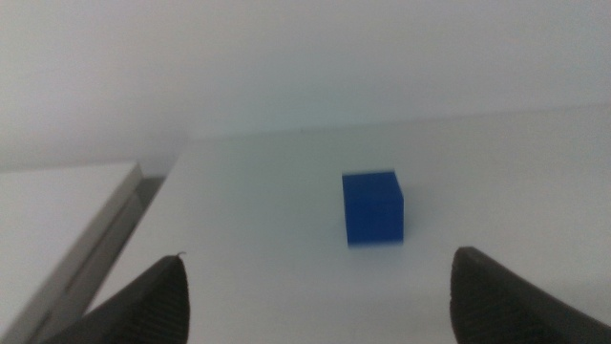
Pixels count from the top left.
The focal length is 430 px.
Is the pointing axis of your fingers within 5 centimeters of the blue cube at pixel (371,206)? No
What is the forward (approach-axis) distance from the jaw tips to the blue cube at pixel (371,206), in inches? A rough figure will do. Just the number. 9
